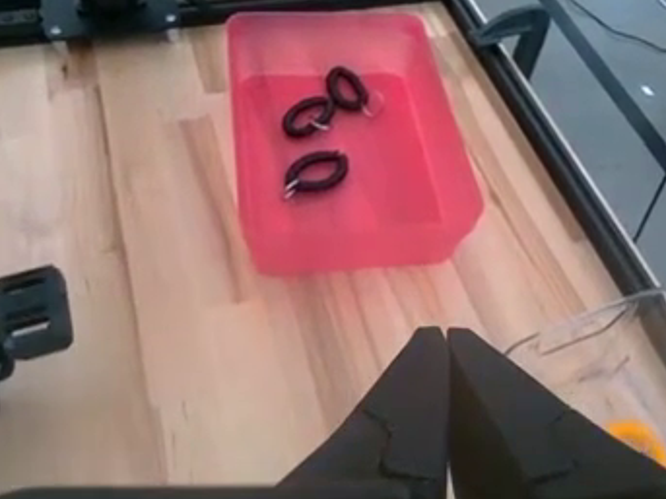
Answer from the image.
From this vantage point, how far off is point <284, 278>?
A: 0.246 m
B: 0.057 m
C: 0.118 m
D: 0.513 m
Answer: D
Could you work out the distance between point <284, 278> and point <142, 282>?
A: 0.109 m
B: 0.059 m
C: 0.201 m
D: 0.032 m
Answer: A
Is point <385, 327> less than 0.31 m from the camera?
A: No
B: Yes
Answer: A
